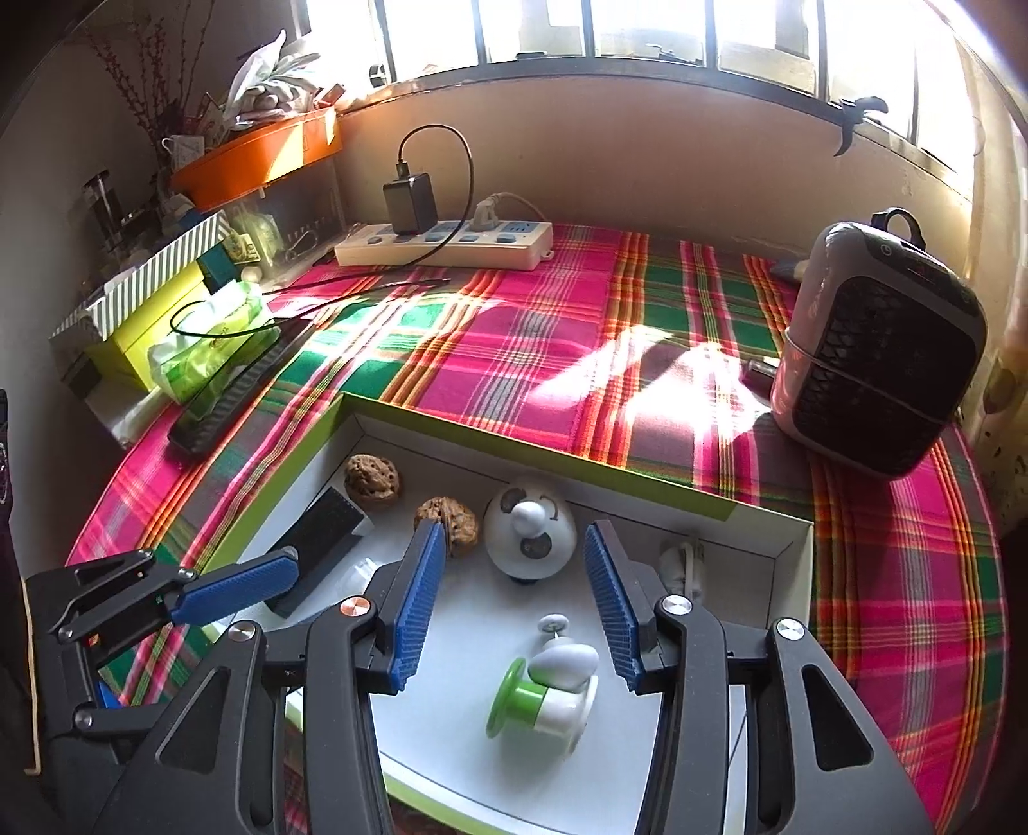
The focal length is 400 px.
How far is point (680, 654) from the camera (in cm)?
6.4
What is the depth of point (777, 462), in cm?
18.7
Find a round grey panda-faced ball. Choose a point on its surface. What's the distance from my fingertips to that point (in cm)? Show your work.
Where the fingertips would meet: at (514, 539), depth: about 12.9 cm
Round grey panda-faced ball: at (530, 537), depth: about 15.6 cm
Forward = object depth - fingertip depth = 15.6 - 12.9 = 2.7 cm
Right of the fingertips: about 0.7 cm
Down from the fingertips: about 0.7 cm
Total distance = sqrt(forward^2 + right^2 + down^2) = sqrt(2.7^2 + 0.7^2 + 0.7^2) = 2.9 cm
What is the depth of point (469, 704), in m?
0.129
